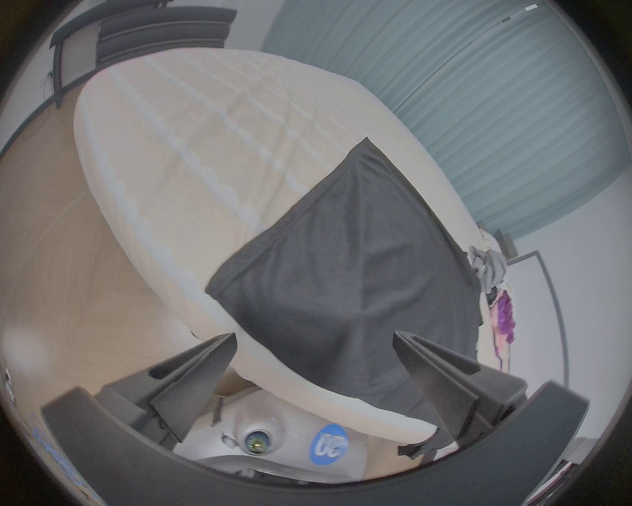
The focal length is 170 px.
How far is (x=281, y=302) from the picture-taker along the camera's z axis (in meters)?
0.130

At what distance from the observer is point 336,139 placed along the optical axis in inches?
10.86

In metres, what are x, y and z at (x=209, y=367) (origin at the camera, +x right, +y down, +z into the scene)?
(-0.050, 0.054, 0.063)

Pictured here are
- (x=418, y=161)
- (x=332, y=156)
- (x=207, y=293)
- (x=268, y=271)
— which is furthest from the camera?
(x=418, y=161)

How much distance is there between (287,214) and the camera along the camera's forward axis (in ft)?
0.525

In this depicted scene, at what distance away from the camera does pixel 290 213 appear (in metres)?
0.162

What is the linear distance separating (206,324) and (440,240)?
1.493ft

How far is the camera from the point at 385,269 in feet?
0.664

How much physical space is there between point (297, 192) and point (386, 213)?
14.8cm

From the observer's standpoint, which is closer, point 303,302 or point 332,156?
point 303,302

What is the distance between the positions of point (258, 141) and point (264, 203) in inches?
3.68

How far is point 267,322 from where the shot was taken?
121 mm

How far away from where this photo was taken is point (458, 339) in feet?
0.860

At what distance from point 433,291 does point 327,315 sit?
220 millimetres

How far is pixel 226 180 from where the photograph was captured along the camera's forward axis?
0.146m

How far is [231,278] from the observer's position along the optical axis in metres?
0.119

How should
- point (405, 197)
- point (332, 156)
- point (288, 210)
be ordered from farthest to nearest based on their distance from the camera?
point (405, 197)
point (332, 156)
point (288, 210)

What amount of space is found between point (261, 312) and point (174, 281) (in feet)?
0.238

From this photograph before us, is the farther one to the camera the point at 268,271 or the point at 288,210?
the point at 288,210

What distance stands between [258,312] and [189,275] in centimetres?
6.1

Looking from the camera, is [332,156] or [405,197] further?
[405,197]

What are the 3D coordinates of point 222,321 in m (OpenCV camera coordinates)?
(-0.071, 0.052, 0.115)

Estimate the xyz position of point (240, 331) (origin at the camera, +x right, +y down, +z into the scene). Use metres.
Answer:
(-0.058, 0.061, 0.118)
